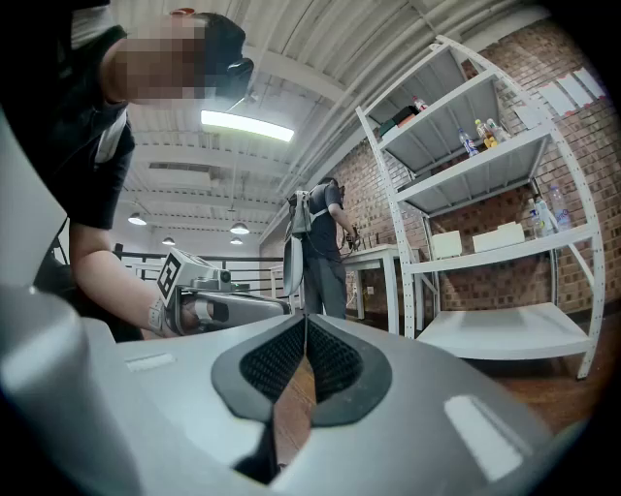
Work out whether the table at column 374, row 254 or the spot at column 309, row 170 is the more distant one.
The spot at column 309, row 170.
